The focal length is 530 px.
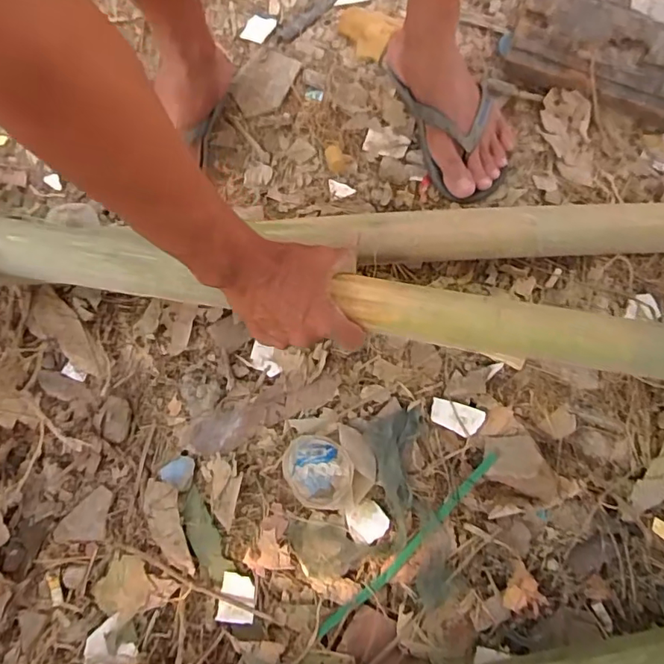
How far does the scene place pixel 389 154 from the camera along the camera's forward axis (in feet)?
2.27

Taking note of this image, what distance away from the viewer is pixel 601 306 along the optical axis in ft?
1.98

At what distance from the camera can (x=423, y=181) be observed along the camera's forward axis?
26.64 inches

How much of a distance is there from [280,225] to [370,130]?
0.22 metres

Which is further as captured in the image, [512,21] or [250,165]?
[512,21]

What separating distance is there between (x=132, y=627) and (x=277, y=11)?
2.687ft

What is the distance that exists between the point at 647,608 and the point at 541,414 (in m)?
0.20

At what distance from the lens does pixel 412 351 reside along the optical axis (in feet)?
1.95

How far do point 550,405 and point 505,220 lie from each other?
20.8 centimetres

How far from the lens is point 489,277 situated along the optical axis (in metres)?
0.63

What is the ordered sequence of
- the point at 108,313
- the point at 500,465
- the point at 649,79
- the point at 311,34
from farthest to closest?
the point at 311,34
the point at 649,79
the point at 108,313
the point at 500,465

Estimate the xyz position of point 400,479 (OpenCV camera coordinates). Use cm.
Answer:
(6.8, 14.7, 52.8)

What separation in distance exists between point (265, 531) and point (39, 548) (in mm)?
215

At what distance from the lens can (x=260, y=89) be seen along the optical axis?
28.94 inches

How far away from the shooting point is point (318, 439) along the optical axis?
0.55m

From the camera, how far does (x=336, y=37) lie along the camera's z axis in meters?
0.76

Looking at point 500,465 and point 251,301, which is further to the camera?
point 500,465

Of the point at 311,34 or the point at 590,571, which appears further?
the point at 311,34

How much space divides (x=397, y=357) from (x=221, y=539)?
0.861ft

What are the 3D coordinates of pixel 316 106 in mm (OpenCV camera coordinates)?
(-21, -310, 725)

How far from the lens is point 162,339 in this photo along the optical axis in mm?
587

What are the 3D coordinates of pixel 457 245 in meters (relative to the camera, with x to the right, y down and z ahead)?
(0.137, -0.094, 0.574)

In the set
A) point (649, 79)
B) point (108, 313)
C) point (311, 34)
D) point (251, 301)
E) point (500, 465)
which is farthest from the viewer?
point (311, 34)
